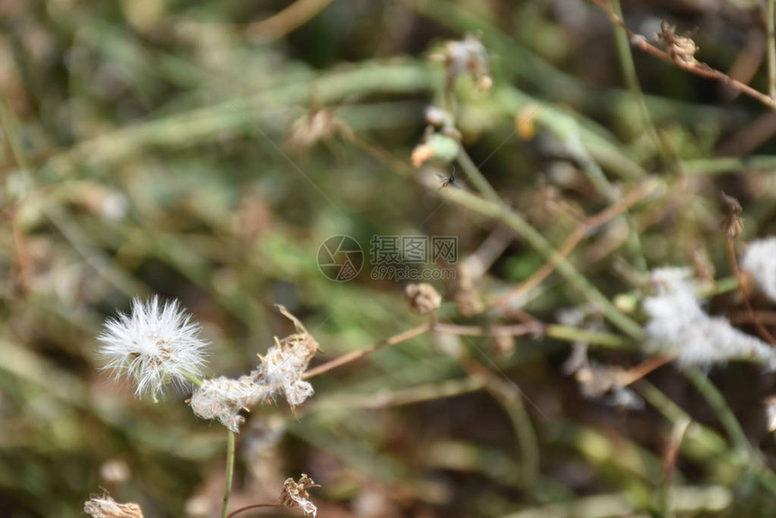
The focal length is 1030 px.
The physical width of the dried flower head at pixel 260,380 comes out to 1.4 centimeters.
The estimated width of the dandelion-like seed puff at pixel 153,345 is 2.4 centimeters.
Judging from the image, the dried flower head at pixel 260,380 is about 3.0 centimeters long.
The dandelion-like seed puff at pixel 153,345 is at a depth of 22.7 centimeters.
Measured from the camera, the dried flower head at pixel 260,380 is 23.2 centimeters away.
